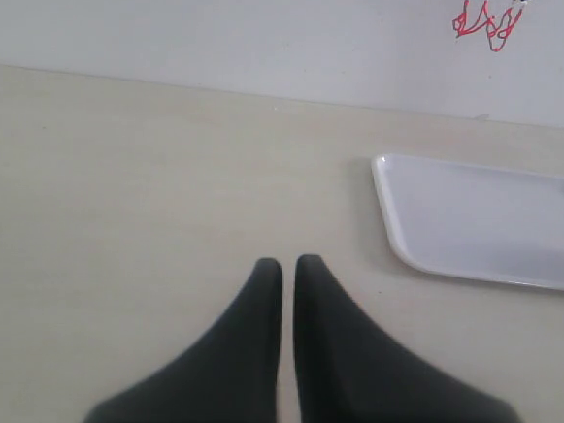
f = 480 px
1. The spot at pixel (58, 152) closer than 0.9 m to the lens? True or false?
True
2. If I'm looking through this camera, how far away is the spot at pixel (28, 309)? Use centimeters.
33.8 cm
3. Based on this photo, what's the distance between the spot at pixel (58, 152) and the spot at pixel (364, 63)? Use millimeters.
409 mm
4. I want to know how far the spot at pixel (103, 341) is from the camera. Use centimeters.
32.5 cm
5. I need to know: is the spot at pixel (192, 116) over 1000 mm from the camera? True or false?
False
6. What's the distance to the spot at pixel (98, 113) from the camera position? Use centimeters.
57.3 cm
